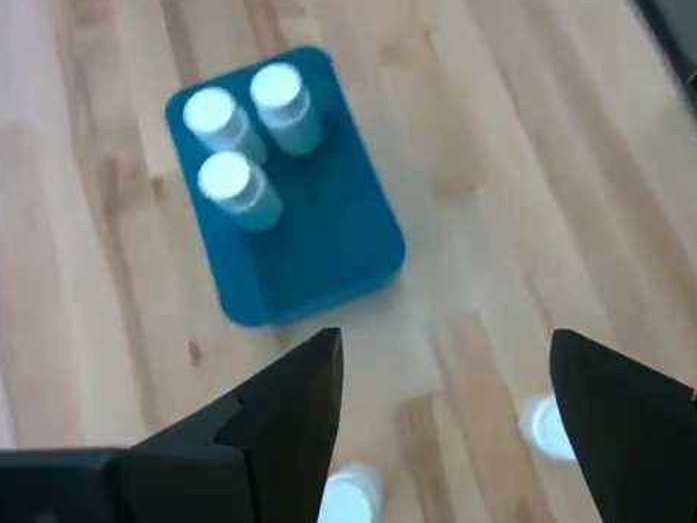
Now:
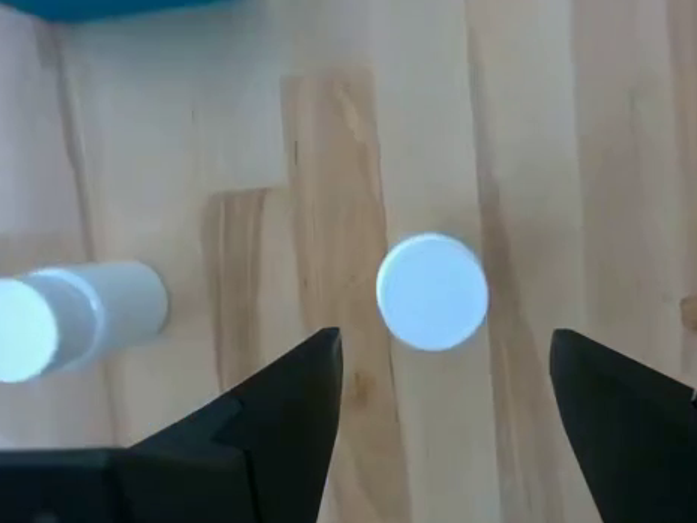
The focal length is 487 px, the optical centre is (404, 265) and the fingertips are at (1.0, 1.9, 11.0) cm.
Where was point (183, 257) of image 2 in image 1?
[387, 448]
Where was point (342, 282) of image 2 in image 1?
[492, 437]
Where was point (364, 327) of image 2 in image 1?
[511, 462]
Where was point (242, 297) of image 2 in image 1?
[431, 466]
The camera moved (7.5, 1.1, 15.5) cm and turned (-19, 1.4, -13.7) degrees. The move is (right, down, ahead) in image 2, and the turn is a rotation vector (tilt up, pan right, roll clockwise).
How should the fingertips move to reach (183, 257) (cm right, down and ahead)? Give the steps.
Match in image 1: (387, 448)
Lens distortion: small
With the camera's turn undone = (387, 448) rotated by (19, -1.4, 13.7) degrees = (355, 270)
Disparity in x = 355 - 183 = 172 px
Pixels from centre = 355 - 404 = -49 px
Depth = (focal length * move right - pixels from centre * move ahead) / disparity = (487 * 7.5 - (-49) * 15.5) / 172 = (3652.5 - (-759.5)) / 172 = 4412 / 172 = 25.7 cm
Right of the camera = (x - centre x) * depth / focal length = (183 - 404) * 25.7 / 487 = -11.7 cm
Down from the camera = (y - centre y) * depth / focal length = (257 - 265) * 25.7 / 487 = -0.4 cm
Offset = (right, down, depth) - fingertips = (-11.7, -0.4, 25.7) - (1.0, 1.9, 11.0) = (-12.7, -2.3, 14.7) cm
Is that point where the fingertips would close? no
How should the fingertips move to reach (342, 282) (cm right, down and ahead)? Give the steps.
Match in image 1: (492, 437)
Lens distortion: small
With the camera's turn undone = (492, 437) rotated by (19, -1.4, 13.7) degrees = (453, 283)
Disparity in x = 453 - 342 = 111 px
Pixels from centre = 453 - 404 = 49 px
Depth = (focal length * move right - pixels from centre * move ahead) / disparity = (487 * 7.5 - 49 * 15.5) / 111 = (3652.5 - 759.5) / 111 = 2893 / 111 = 26.1 cm
Right of the camera = (x - centre x) * depth / focal length = (342 - 404) * 26.1 / 487 = -3.3 cm
Down from the camera = (y - centre y) * depth / focal length = (282 - 265) * 26.1 / 487 = 0.9 cm
Offset = (right, down, depth) - fingertips = (-3.3, 0.9, 26.1) - (1.0, 1.9, 11.0) = (-4.3, -1.0, 15.1) cm
Is that point where the fingertips would close? no
